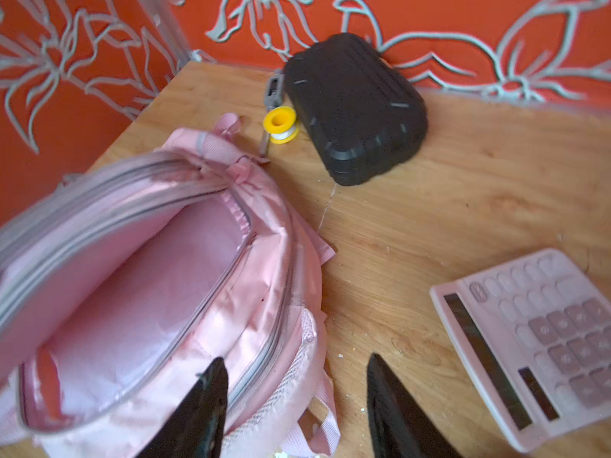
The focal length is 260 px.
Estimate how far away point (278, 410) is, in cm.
20.7
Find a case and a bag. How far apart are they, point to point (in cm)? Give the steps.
Case: at (361, 108), depth ≈ 33.6 cm
Bag: at (215, 280), depth ≈ 24.6 cm
Difference in the image plane ≈ 24.9 cm
Depth difference = 33.6 - 24.6 = 9.0 cm
Straight-line distance = sqrt(difference in the image plane^2 + depth difference^2) = sqrt(24.9^2 + 9.0^2) = 26.5 cm
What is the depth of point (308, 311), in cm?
23.9
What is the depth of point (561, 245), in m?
0.266
